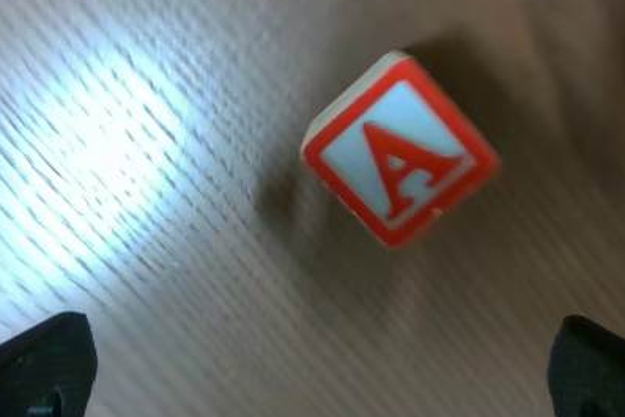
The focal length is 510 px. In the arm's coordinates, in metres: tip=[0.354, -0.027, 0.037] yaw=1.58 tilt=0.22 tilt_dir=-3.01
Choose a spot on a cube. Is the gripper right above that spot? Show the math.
Cube: at (395, 150)
Where the gripper would land: (318, 241)
Offset right in the image ≈ 0.016 m
Offset up in the image ≈ 0.034 m
Image right, in the arm's axes = (cos(yaw), sin(yaw)) = (cos(1.58), sin(1.58)) = (-0.009, 1.000)
Image up, in the arm's axes = (-sin(yaw), cos(yaw)) = (-1.000, -0.009)
Move = offset right × image right + offset up × image up = 0.016 × (-0.009, 1.000) + 0.034 × (-1.000, -0.009) = (-0.034, 0.016) m
Target = tip + move = (0.354, -0.027) + (-0.034, 0.016) = (0.320, -0.011) m
Length of the move = √((-0.034)² + 0.016²) = 0.038 m
Lined up (within 0.02 m)? 0.038 ≥ 0.02, so no
